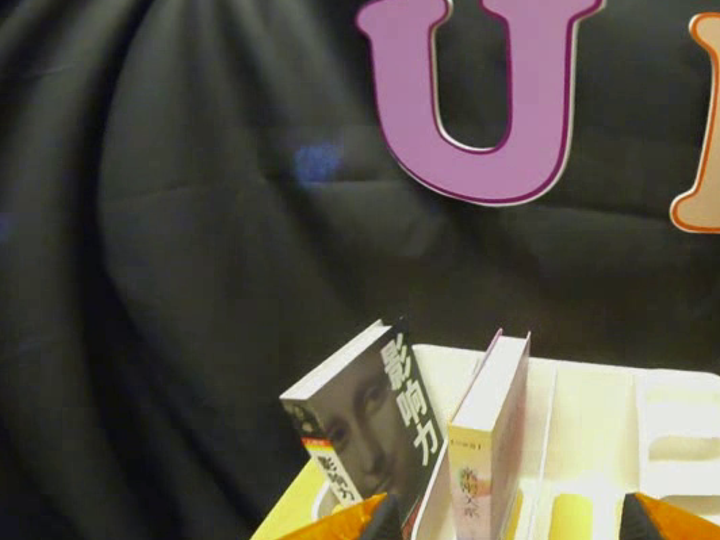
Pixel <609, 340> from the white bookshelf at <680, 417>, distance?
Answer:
~22.7 centimetres
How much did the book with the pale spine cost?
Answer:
The photo doesn't show its price, so I can't tell.
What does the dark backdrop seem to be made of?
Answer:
It seems to be made of fabric, as it hangs in soft folds.
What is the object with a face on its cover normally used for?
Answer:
Reading
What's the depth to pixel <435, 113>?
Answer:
~43.7 centimetres
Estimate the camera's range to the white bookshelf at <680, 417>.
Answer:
~27.4 centimetres
